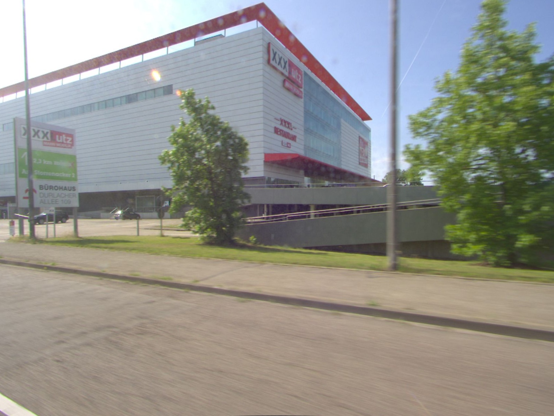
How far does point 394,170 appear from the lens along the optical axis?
7511 mm

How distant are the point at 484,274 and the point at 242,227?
12024mm

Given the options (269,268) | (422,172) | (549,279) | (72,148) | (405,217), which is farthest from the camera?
(72,148)

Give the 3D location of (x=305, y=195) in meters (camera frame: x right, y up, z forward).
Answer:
(2.34, 0.99, 27.95)

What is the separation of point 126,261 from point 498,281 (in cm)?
881

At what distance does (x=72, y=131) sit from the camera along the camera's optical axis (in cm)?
1898

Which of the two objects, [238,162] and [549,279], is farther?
[238,162]

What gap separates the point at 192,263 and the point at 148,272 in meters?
1.26

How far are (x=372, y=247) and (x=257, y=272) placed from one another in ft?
30.3

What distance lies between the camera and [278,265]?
27.9 feet

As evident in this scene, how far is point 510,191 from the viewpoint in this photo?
1014 cm

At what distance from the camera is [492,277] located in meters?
6.58

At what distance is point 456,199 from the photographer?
1060 cm

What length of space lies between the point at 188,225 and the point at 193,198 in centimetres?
146

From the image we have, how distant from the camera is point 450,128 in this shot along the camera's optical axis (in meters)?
9.88

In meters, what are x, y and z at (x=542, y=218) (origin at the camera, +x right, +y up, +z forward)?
(7.09, -0.27, 9.11)

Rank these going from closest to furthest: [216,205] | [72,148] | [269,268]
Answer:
[269,268] < [216,205] < [72,148]

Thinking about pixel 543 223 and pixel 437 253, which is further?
pixel 437 253

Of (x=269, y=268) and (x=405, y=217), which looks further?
(x=405, y=217)

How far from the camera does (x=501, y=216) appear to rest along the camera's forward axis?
1036 cm

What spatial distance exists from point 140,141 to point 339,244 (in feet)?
186

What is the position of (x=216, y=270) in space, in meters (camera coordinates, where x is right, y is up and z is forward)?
(-1.42, -1.42, 8.02)

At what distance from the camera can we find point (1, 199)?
7696 cm
